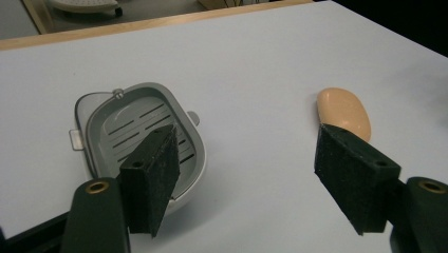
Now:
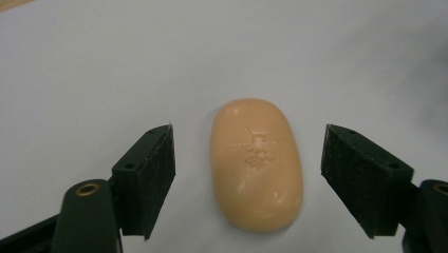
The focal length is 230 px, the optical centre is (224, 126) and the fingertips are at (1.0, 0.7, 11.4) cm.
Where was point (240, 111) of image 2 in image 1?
[331, 94]
